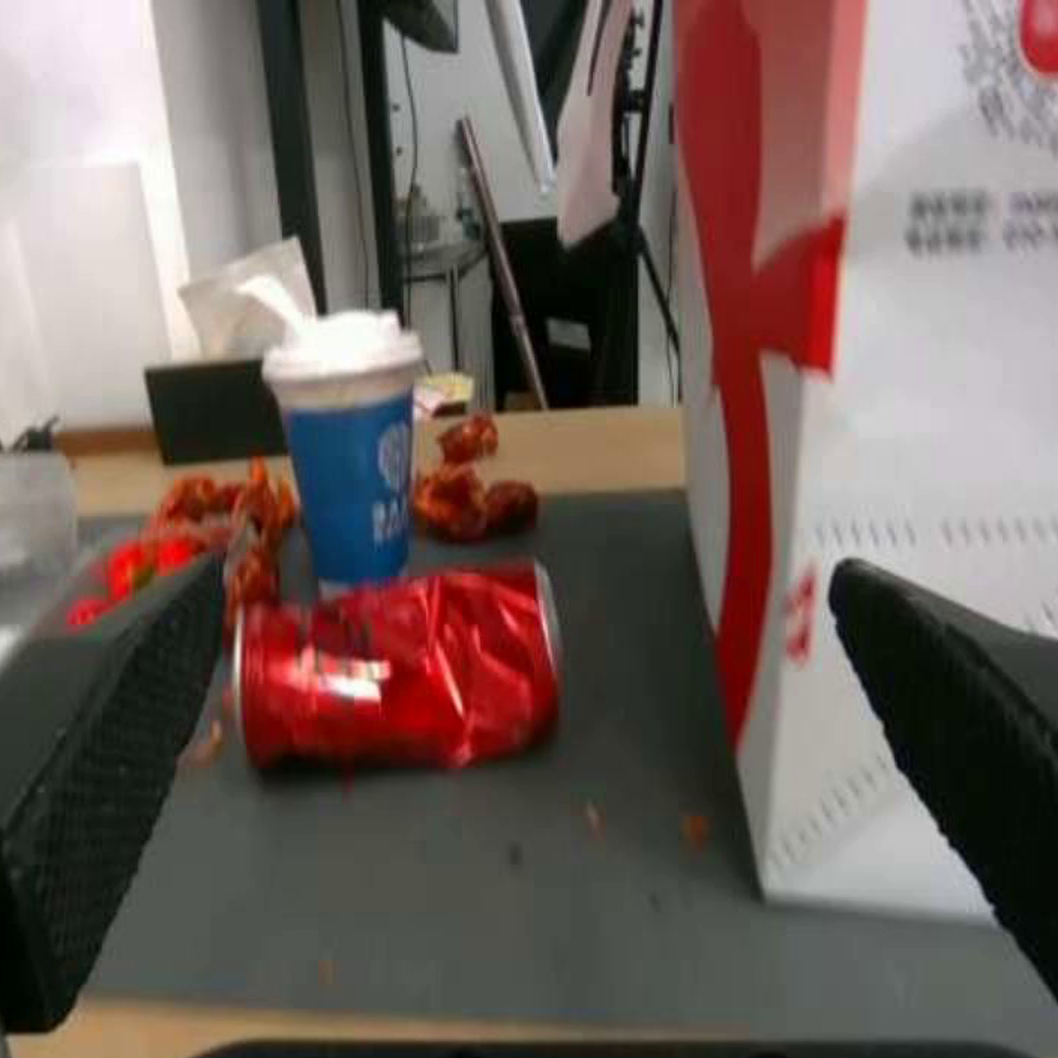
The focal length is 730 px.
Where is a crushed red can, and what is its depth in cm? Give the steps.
Location: (434, 670)
Edge pixels: (235, 688), (559, 658)
Apparent size = √((559 − 235)² + (688 − 658)²) = 325 px
Actual size ≈ 13.8 cm
Depth = focal length × actual size / apparent size = 730 × 13.8 / 325 = 31.0 cm
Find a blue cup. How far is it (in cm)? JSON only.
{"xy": [344, 377], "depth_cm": 38.5}
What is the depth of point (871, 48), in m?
0.178
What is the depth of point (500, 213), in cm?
257.2
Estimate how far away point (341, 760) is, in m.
0.330
